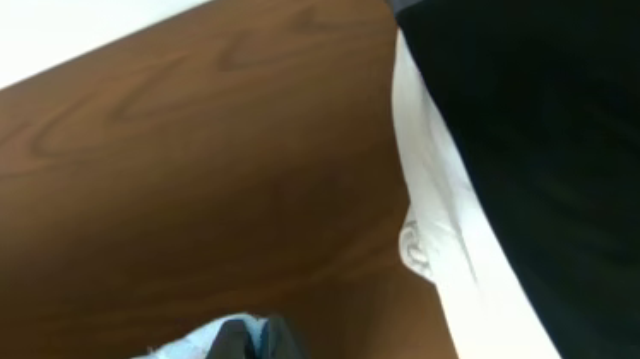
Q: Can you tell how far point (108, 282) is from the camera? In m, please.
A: Somewhere near 0.515 meters.
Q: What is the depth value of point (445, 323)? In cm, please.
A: Somewhere near 44.1 centimeters.
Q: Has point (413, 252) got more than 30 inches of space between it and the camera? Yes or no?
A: No.
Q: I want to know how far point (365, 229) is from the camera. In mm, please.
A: Point (365, 229) sits about 481 millimeters away.
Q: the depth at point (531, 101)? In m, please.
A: 0.460 meters, roughly.
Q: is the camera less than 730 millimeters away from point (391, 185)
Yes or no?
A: Yes.
